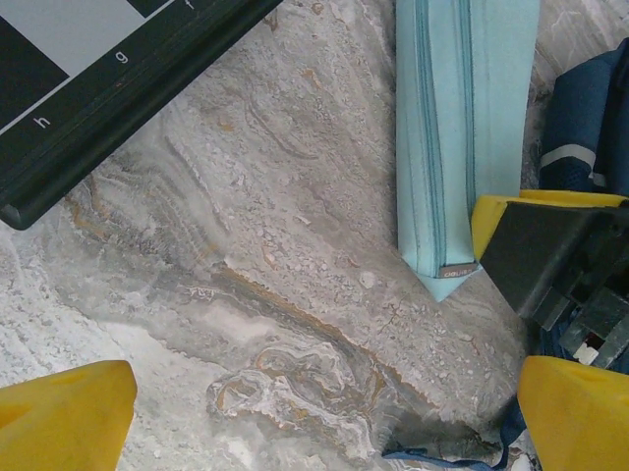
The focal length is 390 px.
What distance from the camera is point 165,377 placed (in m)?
0.19

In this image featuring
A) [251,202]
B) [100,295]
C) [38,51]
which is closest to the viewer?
[38,51]

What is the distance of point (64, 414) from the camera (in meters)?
0.07

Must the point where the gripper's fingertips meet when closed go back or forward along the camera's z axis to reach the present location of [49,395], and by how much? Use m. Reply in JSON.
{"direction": "back", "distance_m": 0.021}

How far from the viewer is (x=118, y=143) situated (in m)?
0.19

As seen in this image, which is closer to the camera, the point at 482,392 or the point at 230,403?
the point at 230,403

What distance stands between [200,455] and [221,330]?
62mm

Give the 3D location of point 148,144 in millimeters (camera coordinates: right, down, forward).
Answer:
(-86, -46, 194)

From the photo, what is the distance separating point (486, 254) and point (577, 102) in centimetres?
16.5

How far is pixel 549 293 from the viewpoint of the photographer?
0.598 feet

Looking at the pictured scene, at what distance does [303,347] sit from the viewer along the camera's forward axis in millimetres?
215

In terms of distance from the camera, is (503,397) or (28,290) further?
(503,397)

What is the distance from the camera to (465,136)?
0.731 ft

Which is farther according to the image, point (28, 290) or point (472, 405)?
point (472, 405)

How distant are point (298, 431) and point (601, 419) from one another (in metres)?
0.17

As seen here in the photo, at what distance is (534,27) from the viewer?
0.762ft

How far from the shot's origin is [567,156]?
0.27 metres

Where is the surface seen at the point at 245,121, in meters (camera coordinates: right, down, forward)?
(-0.041, -0.064, 0.215)

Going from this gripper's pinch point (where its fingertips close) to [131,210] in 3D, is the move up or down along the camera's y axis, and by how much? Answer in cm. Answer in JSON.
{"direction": "up", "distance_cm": 4.8}

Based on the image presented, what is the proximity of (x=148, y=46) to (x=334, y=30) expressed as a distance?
0.13 meters

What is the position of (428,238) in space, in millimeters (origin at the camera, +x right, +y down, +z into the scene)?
(63, 2, 222)

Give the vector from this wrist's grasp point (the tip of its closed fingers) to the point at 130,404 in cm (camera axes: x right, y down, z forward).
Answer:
(-4.8, 0.6, 0.1)

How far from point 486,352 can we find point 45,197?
273 millimetres

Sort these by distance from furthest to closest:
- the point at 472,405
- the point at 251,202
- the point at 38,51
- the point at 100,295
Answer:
1. the point at 472,405
2. the point at 251,202
3. the point at 100,295
4. the point at 38,51

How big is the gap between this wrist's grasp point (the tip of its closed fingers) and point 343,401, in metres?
0.14

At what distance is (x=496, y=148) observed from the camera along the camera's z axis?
22.7 centimetres
